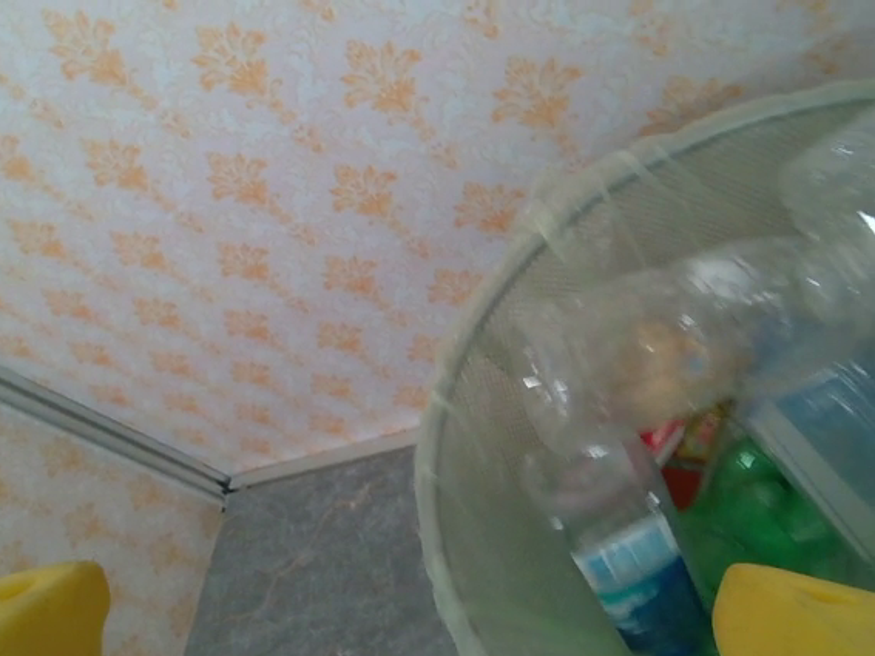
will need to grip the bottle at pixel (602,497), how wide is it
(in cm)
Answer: about 4.3 centimetres
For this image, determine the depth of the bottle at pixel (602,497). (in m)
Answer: about 0.244 metres
